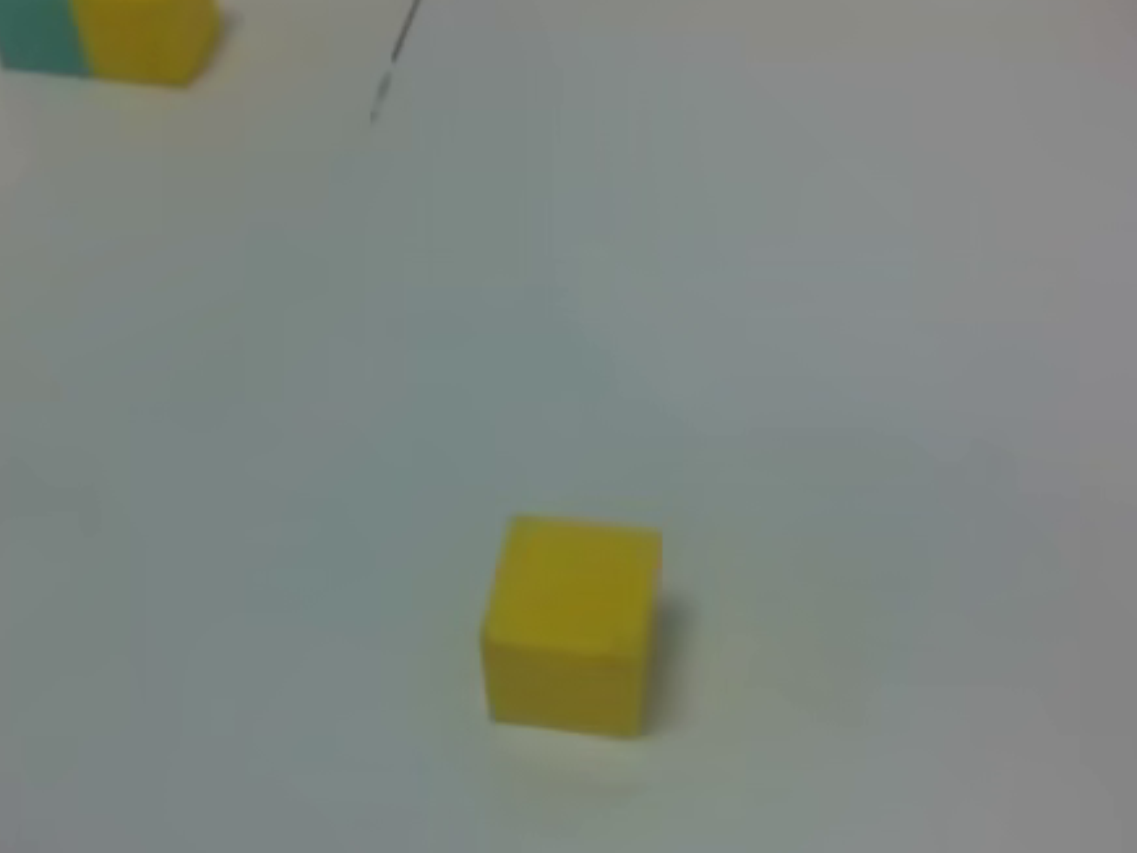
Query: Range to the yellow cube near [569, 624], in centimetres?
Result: Estimated at 38.6 centimetres.
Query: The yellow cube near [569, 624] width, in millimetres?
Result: It measures about 42 millimetres.
